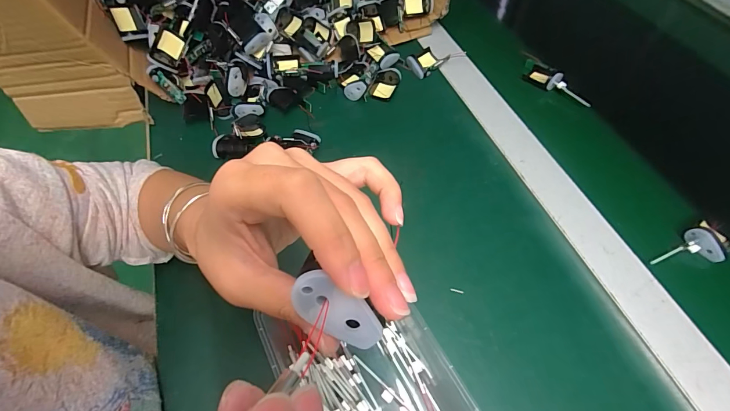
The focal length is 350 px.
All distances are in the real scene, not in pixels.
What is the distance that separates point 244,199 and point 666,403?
35.0cm

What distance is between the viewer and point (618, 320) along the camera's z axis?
0.305m

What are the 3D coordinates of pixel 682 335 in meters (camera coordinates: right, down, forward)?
(0.267, 0.109, 0.296)

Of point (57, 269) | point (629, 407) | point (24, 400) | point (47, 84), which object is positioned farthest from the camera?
point (47, 84)

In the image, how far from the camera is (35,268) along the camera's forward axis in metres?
0.227

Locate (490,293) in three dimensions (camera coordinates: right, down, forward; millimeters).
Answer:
(116, 81, 325)

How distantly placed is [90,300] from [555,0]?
36.26 inches

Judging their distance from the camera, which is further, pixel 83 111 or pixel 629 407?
pixel 83 111

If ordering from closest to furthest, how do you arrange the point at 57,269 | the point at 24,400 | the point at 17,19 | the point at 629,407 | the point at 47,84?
1. the point at 24,400
2. the point at 57,269
3. the point at 629,407
4. the point at 17,19
5. the point at 47,84

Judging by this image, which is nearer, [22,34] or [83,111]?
[22,34]

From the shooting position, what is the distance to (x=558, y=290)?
0.321 meters

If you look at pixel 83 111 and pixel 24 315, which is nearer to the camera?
pixel 24 315

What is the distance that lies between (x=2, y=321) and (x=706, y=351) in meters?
0.494

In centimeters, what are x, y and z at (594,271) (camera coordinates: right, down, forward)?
(21.6, 6.2, 33.0)

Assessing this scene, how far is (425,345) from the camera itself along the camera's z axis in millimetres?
301

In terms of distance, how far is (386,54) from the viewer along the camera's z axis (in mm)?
463

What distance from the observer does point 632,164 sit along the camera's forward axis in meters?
0.430

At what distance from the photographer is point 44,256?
0.228m

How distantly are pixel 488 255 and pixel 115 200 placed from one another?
32.8 cm

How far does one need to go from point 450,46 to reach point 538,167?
24.8 cm

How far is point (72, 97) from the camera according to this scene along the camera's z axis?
43.4cm

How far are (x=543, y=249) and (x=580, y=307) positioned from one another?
59 mm

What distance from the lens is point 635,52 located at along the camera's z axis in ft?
2.124
